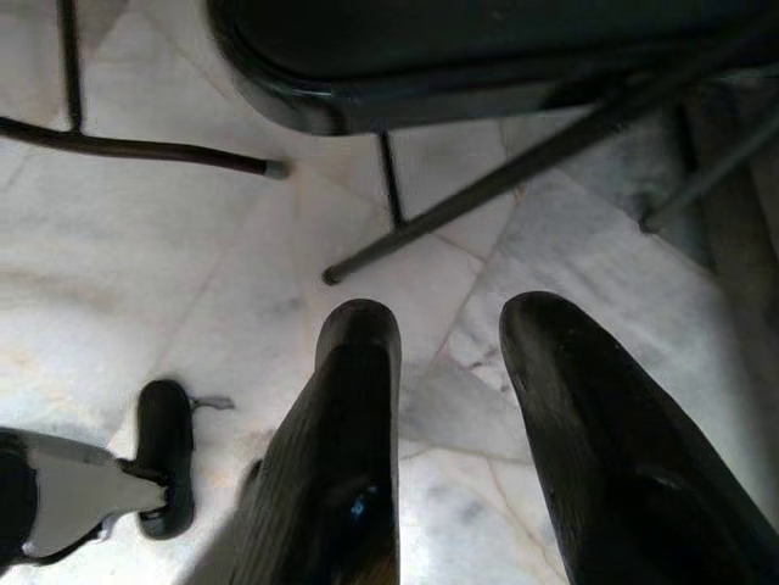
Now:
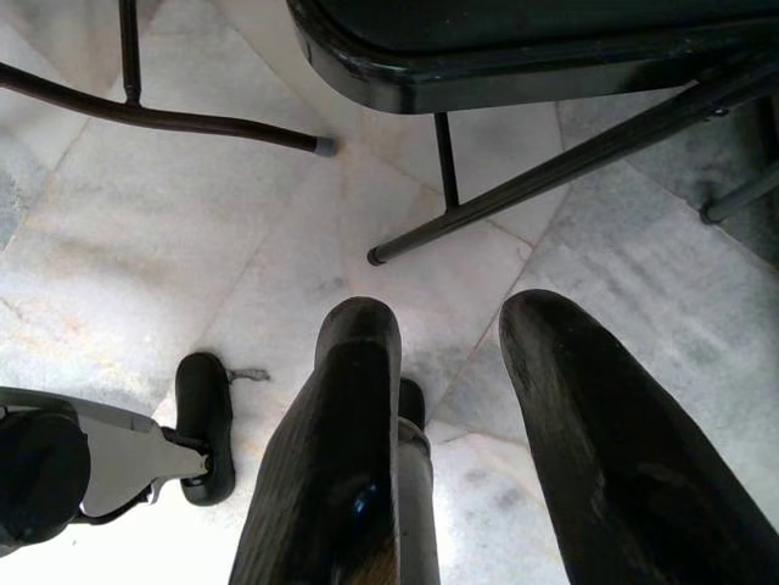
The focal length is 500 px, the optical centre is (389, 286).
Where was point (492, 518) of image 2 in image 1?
[456, 532]
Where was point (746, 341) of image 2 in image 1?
[689, 343]
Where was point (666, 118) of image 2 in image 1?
[580, 136]
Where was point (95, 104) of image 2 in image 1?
[37, 133]
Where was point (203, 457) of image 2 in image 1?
[162, 489]
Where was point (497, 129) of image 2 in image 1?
[444, 149]
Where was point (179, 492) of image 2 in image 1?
[135, 527]
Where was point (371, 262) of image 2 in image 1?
[326, 282]
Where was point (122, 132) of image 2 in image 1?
[68, 160]
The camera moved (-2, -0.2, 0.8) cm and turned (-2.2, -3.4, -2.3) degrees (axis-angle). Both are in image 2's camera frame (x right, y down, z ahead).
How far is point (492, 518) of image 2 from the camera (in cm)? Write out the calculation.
In image 1: (456, 532)
Lens distortion: small
With the camera's turn undone = (456, 532) rotated by (2.2, 3.4, 2.3) degrees = (475, 514)
Disparity in x = 475 − 492 = -17 px
Pixels from centre = 475 − 389 = 86 px
Depth = (focal length × move right − pixels from centre × move ahead) ÷ disparity = (500 × (-2) − 86 × 0.8) ÷ (-17) = (-1000 − 68.8) ÷ (-17) = -1068.8 ÷ (-17) = 62.9 cm
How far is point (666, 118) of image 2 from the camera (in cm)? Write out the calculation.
In image 1: (580, 136)
Lens distortion: small
With the camera's turn undone = (580, 136) rotated by (2.2, 3.4, 2.3) degrees = (624, 119)
Disparity in x = 624 − 666 = -42 px
Pixels from centre = 624 − 389 = 235 px
Depth = (focal length × move right − pixels from centre × move ahead) ÷ disparity = (500 × (-2) − 235 × 0.8) ÷ (-42) = (-1000 − 188) ÷ (-42) = -1188 ÷ (-42) = 28.3 cm
